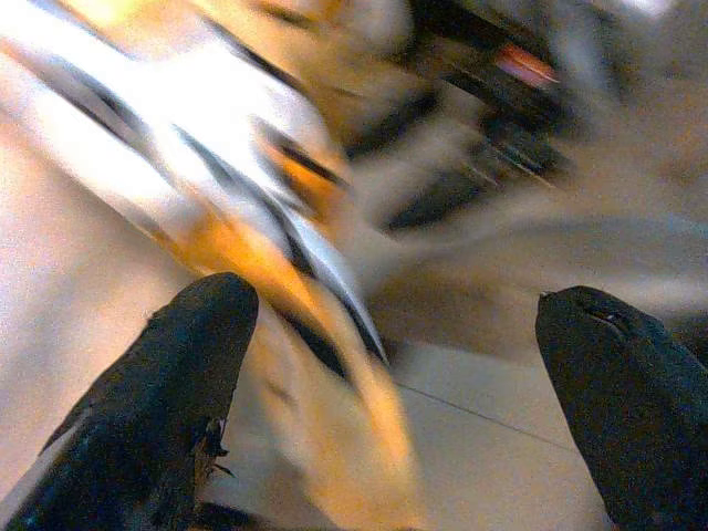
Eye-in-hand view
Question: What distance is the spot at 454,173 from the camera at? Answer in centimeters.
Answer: Around 18.9 centimeters.

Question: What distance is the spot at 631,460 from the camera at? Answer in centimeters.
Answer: Around 6.9 centimeters.

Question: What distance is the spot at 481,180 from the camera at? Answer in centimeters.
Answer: Around 19.1 centimeters.

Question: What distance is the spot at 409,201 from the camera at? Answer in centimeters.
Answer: Around 19.0 centimeters.

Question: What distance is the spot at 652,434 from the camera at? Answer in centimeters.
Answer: Around 6.5 centimeters.

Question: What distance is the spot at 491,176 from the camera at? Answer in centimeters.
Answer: Around 19.1 centimeters.

